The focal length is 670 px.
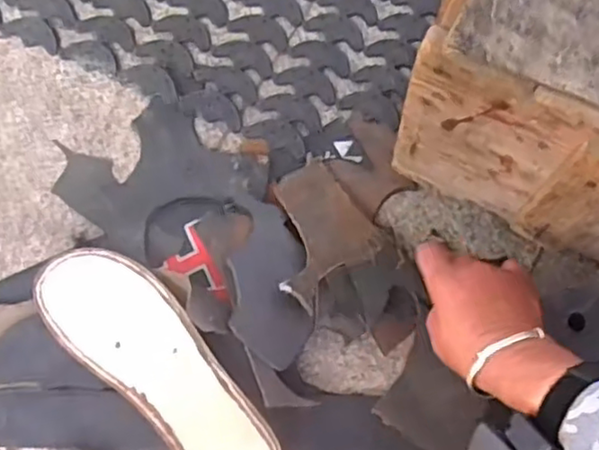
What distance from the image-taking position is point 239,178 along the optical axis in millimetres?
582

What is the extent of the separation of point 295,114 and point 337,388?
0.244m

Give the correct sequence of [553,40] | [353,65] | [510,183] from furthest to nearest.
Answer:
1. [353,65]
2. [510,183]
3. [553,40]

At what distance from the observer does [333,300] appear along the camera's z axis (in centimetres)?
53.7

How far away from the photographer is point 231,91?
0.616 metres

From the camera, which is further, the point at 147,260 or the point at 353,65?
the point at 353,65

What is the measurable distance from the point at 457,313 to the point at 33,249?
354 millimetres

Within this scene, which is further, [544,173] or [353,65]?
[353,65]

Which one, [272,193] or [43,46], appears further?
[43,46]

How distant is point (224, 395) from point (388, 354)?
13.4 cm

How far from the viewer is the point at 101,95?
61.7 centimetres

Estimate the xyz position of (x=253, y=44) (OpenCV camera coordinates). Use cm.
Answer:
(-4.3, -16.8, 62.9)

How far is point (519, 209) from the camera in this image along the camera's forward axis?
0.526 metres

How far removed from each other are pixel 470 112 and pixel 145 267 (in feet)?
0.934

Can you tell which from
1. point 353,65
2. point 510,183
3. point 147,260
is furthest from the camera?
point 353,65

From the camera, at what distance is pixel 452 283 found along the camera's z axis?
0.462 m

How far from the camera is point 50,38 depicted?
63.5 cm

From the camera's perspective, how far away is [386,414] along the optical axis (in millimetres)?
516

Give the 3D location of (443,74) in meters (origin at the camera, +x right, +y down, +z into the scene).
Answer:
(0.091, -0.095, 0.424)

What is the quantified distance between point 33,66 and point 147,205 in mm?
178

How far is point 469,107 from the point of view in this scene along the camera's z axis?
441 mm

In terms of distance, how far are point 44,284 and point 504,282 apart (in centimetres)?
35.2

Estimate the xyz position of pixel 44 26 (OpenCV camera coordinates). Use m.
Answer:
(-0.238, -0.185, 0.639)
